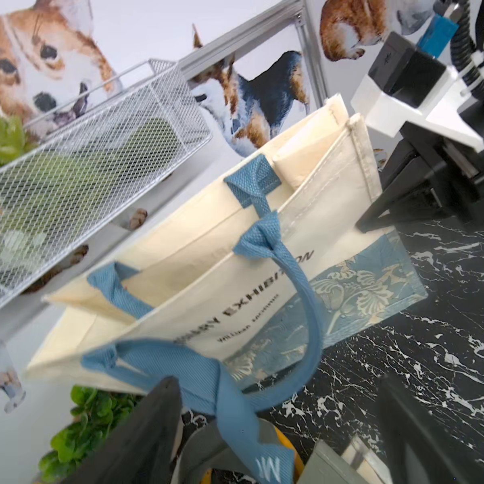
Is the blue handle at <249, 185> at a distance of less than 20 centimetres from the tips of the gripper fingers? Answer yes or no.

Yes

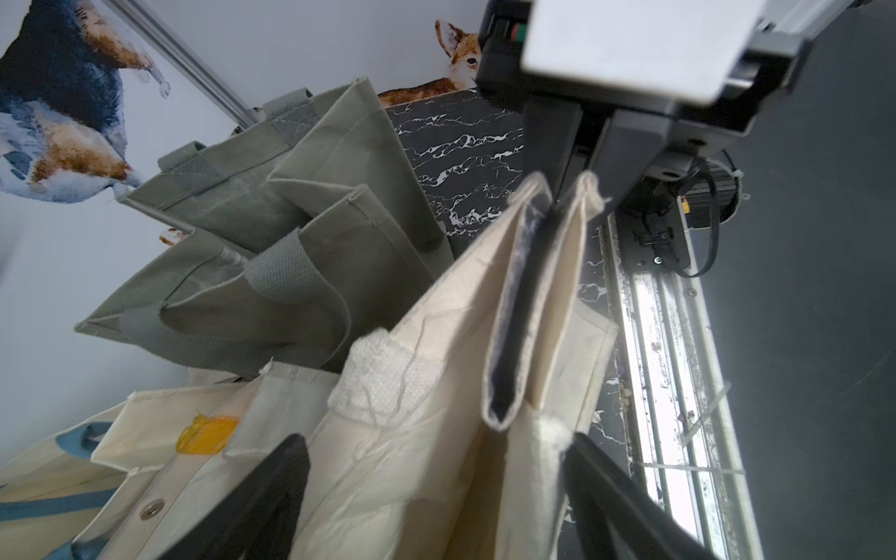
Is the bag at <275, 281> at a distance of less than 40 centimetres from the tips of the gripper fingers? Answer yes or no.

Yes

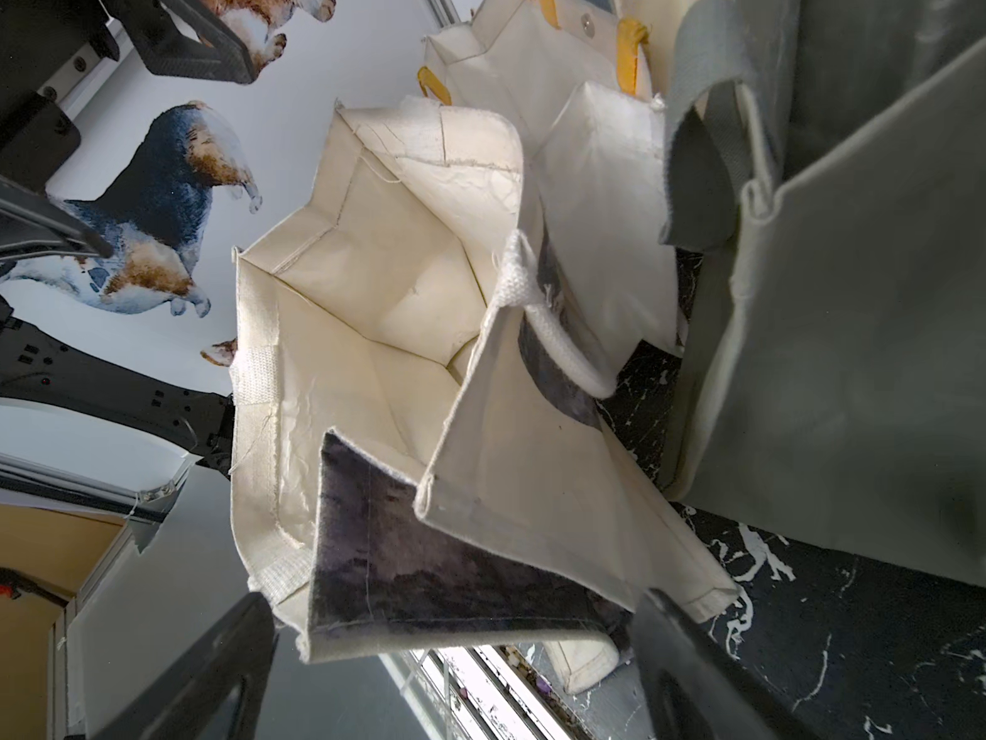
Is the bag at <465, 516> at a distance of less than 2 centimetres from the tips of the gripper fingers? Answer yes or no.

No

